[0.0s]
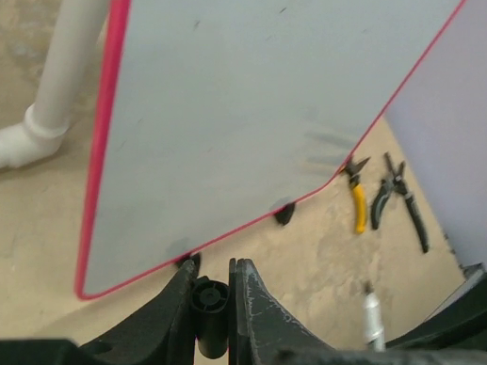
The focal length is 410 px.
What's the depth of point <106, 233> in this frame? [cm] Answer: 26.5 cm
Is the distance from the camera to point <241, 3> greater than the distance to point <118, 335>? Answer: yes
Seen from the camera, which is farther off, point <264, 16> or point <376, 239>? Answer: point <376, 239>
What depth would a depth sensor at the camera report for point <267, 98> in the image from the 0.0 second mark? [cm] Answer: 27.5 cm
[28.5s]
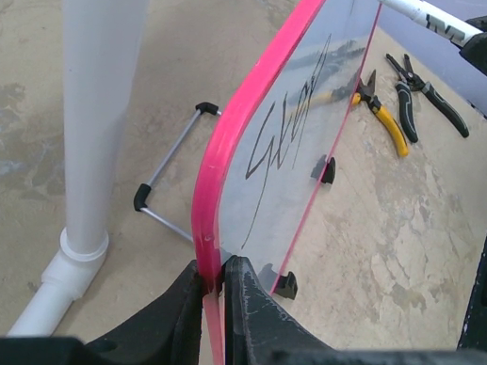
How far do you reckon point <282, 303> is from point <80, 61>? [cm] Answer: 30.5 cm
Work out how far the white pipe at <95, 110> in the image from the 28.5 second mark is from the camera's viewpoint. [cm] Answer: 16.5 cm
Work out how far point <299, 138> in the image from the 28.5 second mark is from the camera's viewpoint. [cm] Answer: 19.6 cm
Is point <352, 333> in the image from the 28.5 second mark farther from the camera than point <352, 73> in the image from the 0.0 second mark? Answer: yes
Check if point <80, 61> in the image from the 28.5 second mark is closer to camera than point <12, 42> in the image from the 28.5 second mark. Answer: yes
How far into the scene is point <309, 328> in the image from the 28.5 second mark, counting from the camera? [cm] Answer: 38.5 cm
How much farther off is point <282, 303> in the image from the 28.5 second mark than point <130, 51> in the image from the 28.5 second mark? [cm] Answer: 23.7 cm
